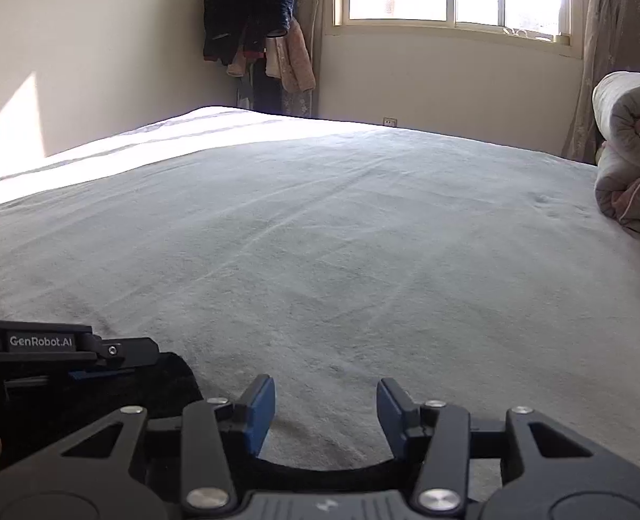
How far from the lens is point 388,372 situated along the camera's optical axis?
0.810 ft

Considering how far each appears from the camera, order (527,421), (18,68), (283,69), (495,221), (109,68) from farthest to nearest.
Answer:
(283,69) > (109,68) > (18,68) > (495,221) > (527,421)

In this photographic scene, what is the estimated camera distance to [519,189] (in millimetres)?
627

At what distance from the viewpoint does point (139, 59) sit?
5.670 feet

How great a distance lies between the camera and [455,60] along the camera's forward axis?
1870mm

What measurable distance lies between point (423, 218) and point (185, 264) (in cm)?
29.3

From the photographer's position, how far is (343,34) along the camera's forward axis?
6.892ft

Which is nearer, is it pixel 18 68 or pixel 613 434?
pixel 613 434

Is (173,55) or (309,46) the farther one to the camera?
(309,46)

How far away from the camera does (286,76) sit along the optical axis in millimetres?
2139

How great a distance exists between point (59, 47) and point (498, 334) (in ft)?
6.56

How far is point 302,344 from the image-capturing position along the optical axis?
0.902 ft

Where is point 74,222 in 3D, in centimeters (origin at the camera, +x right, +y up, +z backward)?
(-36.5, 6.1, -50.5)

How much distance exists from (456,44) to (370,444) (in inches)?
86.56

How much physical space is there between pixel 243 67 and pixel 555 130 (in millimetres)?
1755

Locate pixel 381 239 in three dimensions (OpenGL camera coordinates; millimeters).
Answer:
(67, 23, -430)

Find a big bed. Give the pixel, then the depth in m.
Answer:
[348,233], 0.446 m

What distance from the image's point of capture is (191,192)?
604mm
